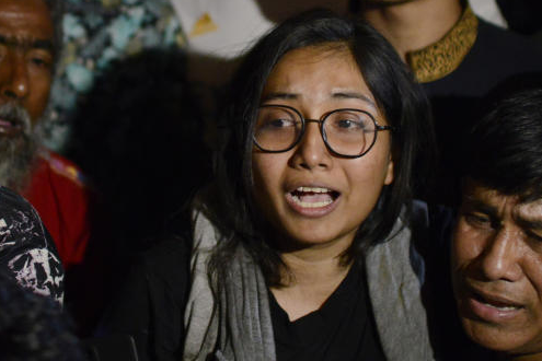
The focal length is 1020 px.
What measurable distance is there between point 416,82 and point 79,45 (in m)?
1.35

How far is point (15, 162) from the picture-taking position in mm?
2940

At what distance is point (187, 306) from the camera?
7.71 feet

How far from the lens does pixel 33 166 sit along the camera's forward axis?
9.79 feet

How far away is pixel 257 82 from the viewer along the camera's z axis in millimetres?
2426

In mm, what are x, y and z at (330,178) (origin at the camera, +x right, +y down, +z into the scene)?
(134, -4, 2312)

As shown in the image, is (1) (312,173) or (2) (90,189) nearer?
(1) (312,173)

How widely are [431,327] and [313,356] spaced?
0.29 metres

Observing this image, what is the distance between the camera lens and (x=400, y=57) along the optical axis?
100 inches

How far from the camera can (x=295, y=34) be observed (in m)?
2.42

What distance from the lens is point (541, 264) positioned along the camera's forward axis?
222 centimetres

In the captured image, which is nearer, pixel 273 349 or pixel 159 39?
pixel 273 349

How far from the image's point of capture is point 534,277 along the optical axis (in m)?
2.21

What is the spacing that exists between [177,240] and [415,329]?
603mm

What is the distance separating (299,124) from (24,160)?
989mm

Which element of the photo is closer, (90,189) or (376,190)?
(376,190)

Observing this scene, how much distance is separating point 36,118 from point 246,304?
113cm

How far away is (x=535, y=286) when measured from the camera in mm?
2213

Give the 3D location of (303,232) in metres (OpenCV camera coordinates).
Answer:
(0.07, 0.12, 2.32)

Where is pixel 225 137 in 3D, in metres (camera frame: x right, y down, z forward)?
(-0.12, -0.11, 2.58)

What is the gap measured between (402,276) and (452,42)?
2.83ft
